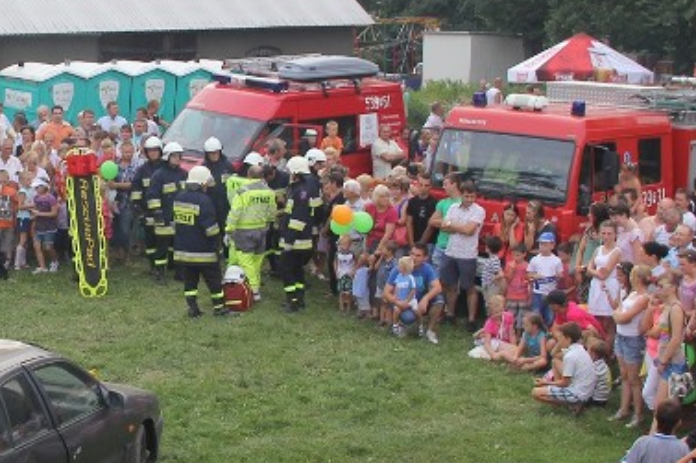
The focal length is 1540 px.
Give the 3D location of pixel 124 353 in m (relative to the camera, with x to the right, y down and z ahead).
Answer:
(-2.20, 1.20, 15.02)

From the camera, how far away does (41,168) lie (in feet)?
62.0

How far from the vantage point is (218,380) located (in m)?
14.1

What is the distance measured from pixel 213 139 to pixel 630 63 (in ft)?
53.9

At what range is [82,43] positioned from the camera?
100ft

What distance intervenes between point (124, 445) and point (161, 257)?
7.51 meters

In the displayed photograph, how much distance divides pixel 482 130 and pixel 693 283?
16.5 ft

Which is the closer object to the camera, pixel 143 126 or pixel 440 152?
pixel 440 152

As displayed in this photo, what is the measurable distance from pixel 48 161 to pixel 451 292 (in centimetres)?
570

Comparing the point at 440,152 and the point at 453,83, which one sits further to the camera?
the point at 453,83

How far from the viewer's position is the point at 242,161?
1918 cm

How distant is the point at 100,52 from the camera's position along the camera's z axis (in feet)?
102

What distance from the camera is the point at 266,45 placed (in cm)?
3372

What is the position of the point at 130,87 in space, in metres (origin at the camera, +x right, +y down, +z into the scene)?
(-3.72, -2.46, 26.10)

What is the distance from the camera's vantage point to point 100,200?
18.2 metres

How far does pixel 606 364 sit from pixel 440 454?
2.28 m

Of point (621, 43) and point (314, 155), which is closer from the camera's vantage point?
point (314, 155)

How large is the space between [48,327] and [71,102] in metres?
10.1

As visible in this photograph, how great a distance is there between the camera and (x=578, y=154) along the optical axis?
1738 centimetres

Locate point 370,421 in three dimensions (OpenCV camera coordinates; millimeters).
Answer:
(187, 1635, 13286)

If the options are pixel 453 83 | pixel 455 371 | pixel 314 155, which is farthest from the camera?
pixel 453 83

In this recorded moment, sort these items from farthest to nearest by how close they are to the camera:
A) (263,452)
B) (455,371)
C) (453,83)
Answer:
1. (453,83)
2. (455,371)
3. (263,452)

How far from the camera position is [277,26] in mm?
33303
